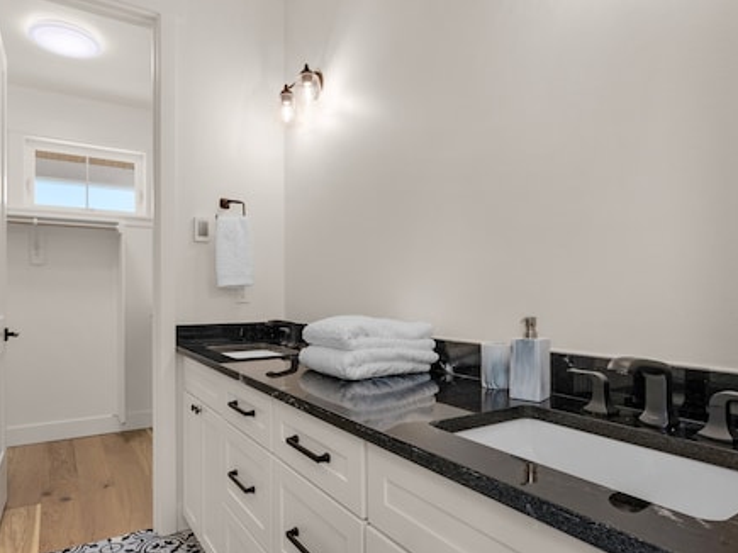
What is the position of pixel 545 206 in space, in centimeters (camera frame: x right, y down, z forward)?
(44, -18, 130)

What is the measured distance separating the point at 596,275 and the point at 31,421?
12.0ft

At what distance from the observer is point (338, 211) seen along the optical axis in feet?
6.89

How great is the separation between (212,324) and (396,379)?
118 cm

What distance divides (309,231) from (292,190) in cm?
27

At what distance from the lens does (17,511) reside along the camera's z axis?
7.59 feet

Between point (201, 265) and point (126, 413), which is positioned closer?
point (201, 265)

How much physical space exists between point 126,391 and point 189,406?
74.8 inches

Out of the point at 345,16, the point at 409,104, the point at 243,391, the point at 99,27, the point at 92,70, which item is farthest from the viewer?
the point at 92,70

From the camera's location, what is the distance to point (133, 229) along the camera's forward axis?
350cm

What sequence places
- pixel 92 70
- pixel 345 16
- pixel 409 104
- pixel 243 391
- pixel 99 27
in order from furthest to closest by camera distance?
pixel 92 70
pixel 99 27
pixel 345 16
pixel 409 104
pixel 243 391

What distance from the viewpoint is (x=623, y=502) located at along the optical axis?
606 millimetres

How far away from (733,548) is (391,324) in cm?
105

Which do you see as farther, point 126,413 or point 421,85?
point 126,413

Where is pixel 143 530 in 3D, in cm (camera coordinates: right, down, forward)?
(-102, 115, 219)

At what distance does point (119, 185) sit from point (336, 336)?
3.23 meters

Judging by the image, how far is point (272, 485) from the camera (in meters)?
1.28

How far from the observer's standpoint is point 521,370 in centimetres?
120

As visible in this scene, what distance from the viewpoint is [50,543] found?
2045mm

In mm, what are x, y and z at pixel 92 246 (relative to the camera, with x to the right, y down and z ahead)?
(-2048, -218, 3586)

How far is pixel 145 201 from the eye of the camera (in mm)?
3874

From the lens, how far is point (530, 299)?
4.37 ft

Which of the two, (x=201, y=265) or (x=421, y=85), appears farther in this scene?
(x=201, y=265)
